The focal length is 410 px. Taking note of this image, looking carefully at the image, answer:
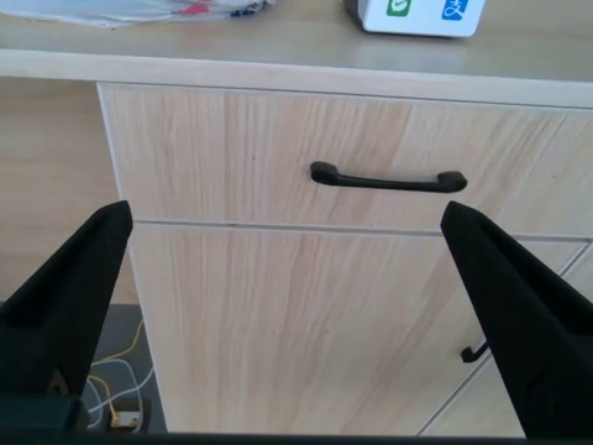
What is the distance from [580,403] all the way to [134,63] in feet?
0.877

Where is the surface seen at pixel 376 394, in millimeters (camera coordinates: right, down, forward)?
(115, 251, 606)

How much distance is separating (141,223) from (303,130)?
0.160 metres

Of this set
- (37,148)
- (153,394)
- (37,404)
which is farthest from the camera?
(153,394)

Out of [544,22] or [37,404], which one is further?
[544,22]

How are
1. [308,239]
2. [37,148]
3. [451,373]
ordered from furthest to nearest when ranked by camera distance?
[37,148] > [451,373] > [308,239]

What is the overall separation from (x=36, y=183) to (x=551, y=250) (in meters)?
0.986

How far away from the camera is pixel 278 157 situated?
308 mm

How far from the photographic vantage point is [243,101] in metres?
0.275

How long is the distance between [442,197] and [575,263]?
0.586 feet

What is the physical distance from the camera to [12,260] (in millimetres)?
1075

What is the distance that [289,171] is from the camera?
0.317 metres

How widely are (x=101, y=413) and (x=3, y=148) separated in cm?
68.3

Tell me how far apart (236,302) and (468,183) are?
24.7 cm

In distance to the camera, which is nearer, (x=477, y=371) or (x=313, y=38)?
(x=313, y=38)

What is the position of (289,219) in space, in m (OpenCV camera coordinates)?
(-0.006, -0.002, 0.352)

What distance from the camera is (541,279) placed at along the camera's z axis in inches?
4.01

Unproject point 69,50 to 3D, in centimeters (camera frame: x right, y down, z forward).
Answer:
(-14.4, -11.0, 25.2)

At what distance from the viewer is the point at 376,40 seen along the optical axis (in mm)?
321

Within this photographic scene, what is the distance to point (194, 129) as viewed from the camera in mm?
286

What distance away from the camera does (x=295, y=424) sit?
26.72 inches

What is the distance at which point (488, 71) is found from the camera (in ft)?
0.961

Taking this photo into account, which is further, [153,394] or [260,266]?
[153,394]
